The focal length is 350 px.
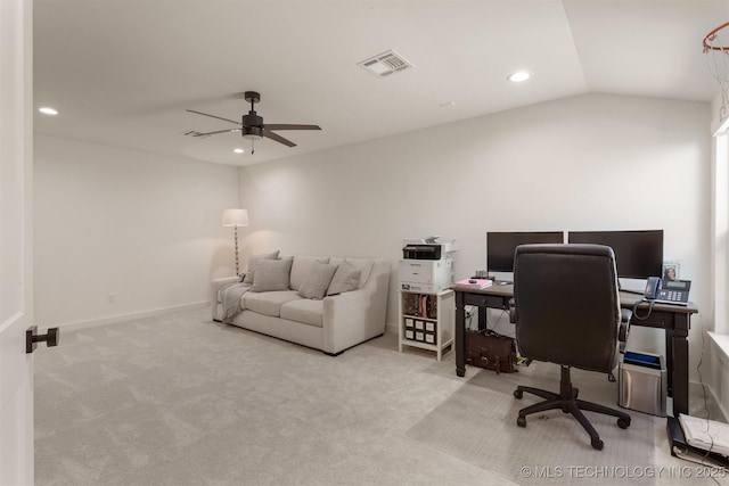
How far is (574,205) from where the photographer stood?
3.17 metres

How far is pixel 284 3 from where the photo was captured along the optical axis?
1867 millimetres

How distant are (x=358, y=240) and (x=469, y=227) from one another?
156cm

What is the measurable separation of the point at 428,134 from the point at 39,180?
4.72 m

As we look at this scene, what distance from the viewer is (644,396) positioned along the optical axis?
7.81ft

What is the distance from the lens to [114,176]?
481 cm

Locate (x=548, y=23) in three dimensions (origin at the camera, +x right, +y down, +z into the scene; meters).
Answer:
(1.07, -1.28, 2.03)

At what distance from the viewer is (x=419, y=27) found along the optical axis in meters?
2.09

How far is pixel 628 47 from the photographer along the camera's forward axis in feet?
7.07

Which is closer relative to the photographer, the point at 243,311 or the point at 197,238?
the point at 243,311

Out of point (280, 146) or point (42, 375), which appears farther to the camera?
point (280, 146)

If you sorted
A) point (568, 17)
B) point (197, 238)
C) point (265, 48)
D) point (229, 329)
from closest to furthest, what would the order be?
point (568, 17) → point (265, 48) → point (229, 329) → point (197, 238)

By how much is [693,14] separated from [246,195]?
232 inches

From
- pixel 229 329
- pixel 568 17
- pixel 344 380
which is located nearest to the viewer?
pixel 568 17

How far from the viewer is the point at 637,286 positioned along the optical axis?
2.88 meters

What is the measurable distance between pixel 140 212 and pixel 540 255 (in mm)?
5272

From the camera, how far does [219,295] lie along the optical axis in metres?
4.81

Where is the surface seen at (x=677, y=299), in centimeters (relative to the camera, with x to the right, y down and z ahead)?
(206, 38, 229)

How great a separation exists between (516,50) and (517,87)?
0.66 meters

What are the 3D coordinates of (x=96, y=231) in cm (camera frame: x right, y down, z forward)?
(-360, -15, 466)

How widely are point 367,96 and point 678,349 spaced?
295 cm

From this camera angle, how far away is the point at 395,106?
11.1 ft
